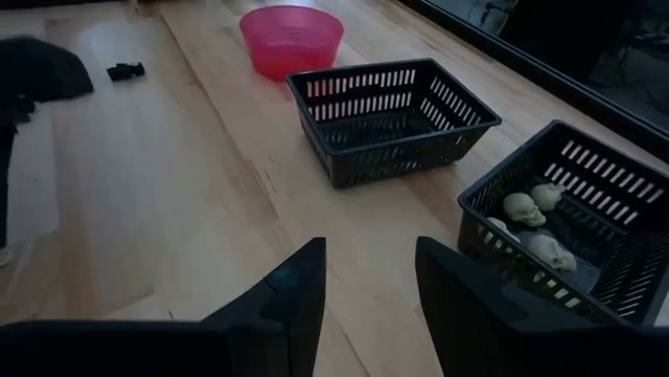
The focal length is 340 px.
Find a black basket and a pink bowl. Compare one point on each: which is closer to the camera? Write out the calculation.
Black basket: at (395, 120), depth ~ 35.0 cm
Pink bowl: at (291, 32), depth ~ 43.4 cm
Depths: 35.0 < 43.4
Answer: black basket
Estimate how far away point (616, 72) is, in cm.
206.3
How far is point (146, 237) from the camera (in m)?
0.236
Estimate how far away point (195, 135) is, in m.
0.312
